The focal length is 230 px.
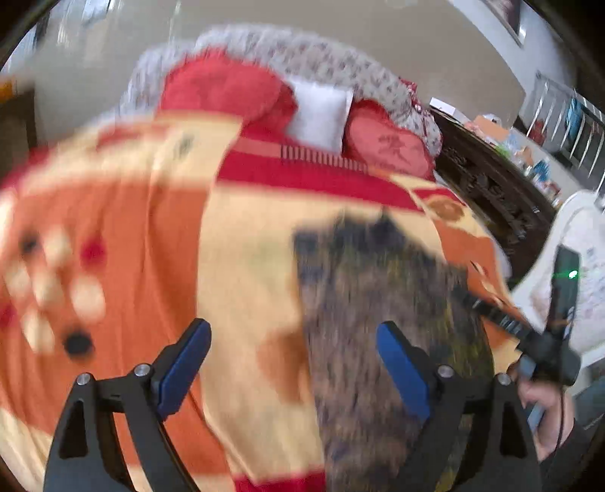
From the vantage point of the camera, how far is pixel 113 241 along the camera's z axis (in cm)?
16.1

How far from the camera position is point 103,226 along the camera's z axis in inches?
6.37

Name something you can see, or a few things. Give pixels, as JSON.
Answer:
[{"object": "white chair", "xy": [575, 242]}]

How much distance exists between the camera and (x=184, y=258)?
17.6 cm

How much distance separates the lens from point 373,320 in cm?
18.3

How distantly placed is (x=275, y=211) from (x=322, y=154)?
20.6 centimetres

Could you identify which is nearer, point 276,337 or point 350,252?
point 276,337

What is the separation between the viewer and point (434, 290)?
8.24 inches

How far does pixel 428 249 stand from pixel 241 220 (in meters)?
0.23

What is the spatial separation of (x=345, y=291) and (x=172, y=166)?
22.3 cm

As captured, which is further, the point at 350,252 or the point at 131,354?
the point at 350,252

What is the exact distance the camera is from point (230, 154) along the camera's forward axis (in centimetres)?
27.3

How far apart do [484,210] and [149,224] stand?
51.53 inches

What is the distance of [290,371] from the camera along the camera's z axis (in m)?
0.16

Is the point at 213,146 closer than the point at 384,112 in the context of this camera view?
Yes

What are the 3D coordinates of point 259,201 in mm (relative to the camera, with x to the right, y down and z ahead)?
(-33, -57, 222)

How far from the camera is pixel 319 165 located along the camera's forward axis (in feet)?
1.05

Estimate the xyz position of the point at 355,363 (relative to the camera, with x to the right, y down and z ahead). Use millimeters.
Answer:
(48, 81, 161)
